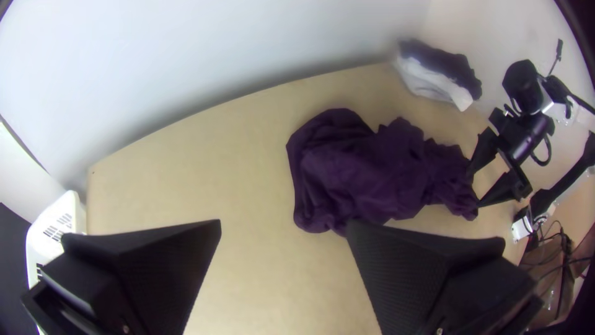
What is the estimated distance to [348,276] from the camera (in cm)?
28.4

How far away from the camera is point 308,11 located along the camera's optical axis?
538 millimetres

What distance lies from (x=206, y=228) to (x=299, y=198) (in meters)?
0.262

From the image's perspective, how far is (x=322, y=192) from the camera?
0.336m

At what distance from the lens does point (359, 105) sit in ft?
1.565

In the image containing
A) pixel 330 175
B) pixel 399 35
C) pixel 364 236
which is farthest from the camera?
pixel 399 35

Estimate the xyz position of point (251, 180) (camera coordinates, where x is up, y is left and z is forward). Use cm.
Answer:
(-1.6, 5.3, 37.0)

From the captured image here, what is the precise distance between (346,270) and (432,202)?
206 mm

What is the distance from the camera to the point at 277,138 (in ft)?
1.382

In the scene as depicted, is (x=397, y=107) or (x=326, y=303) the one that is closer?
(x=326, y=303)

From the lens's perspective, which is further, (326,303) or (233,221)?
(233,221)

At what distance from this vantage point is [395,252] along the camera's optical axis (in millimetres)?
64

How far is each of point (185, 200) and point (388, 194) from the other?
343 mm

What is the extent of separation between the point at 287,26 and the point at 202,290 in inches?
28.06

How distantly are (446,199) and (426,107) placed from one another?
0.315m

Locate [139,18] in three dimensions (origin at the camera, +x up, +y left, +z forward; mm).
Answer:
(388, 365, 344)

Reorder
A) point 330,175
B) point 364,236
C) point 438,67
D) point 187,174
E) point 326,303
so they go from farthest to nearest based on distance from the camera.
point 438,67 → point 187,174 → point 330,175 → point 326,303 → point 364,236

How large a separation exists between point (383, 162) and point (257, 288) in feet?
0.905

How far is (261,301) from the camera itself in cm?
26.7

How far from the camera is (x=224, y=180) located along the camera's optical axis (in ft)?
1.219

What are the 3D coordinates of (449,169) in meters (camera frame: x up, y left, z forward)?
(0.004, -0.327, 0.324)

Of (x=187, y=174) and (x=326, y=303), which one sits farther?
(x=187, y=174)

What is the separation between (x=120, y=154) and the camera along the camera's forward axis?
0.408m
